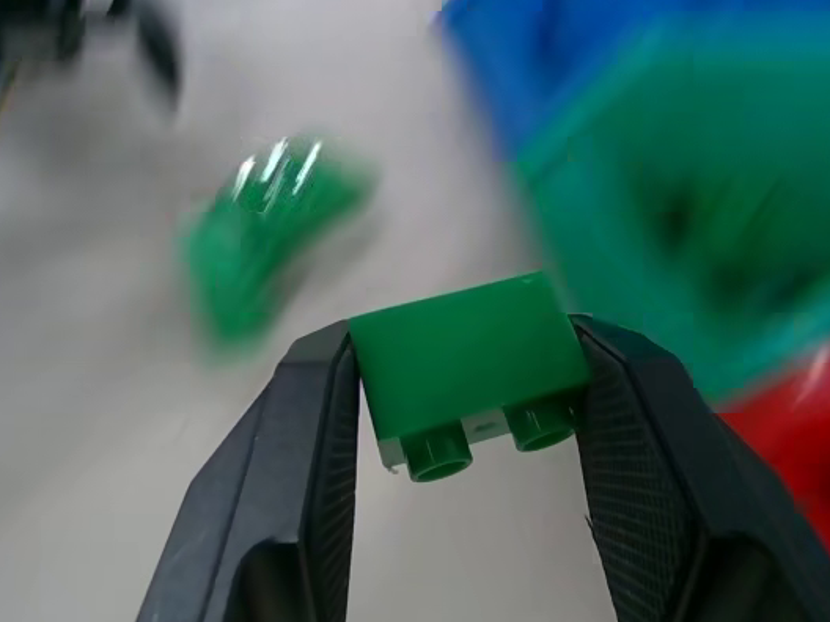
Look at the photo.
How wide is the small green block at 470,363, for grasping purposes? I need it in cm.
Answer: Probably around 2.2 cm.
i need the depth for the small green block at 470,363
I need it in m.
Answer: I'd estimate 0.087 m.
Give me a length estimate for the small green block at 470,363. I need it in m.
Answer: around 0.031 m
